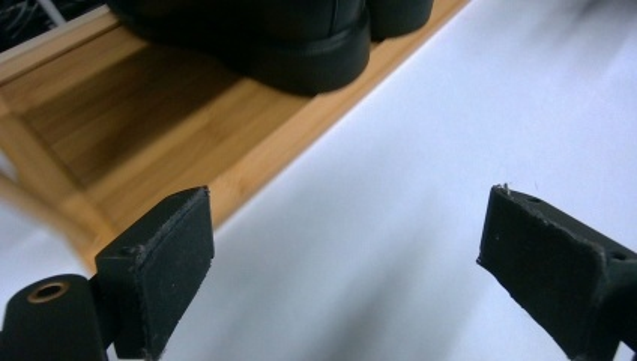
(1) How far is it from the surface at column 253, row 173 over to the surface at column 147, row 300?
Solution: 12.5 centimetres
(2) Find the depth of the surface at column 427, row 155.
Solution: 20.2 centimetres
(3) I need to know which of the surface at column 147, row 300 and the surface at column 161, row 190 is farther from the camera.
Solution: the surface at column 161, row 190
(4) So is the surface at column 253, row 173 further from the camera than 10 centimetres, would you say? Yes or no?
Solution: yes
(5) Okay, the surface at column 311, row 172 versus the surface at column 585, row 24: which one's closer to the camera?
Solution: the surface at column 311, row 172
(6) Could you tell me how far apart the surface at column 585, row 24 and the surface at column 311, row 172 really are?
Solution: 26.4 centimetres
